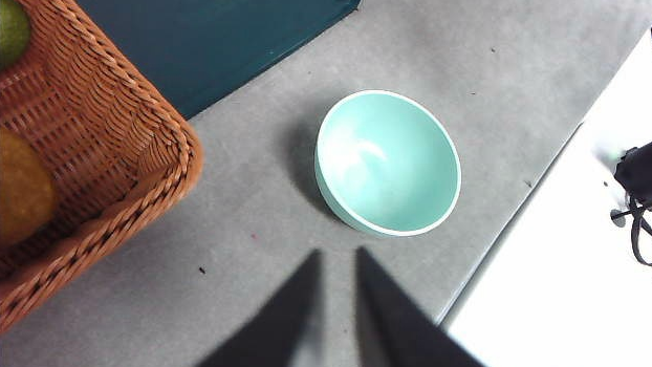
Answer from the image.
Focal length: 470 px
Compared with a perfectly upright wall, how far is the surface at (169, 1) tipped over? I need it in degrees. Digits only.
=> 90
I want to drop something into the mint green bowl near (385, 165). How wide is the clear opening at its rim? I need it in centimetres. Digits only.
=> 11.5
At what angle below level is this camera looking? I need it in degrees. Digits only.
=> 62
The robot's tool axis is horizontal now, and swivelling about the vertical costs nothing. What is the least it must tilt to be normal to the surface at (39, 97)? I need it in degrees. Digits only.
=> 89
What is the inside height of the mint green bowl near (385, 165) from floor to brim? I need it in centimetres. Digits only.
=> 4.6
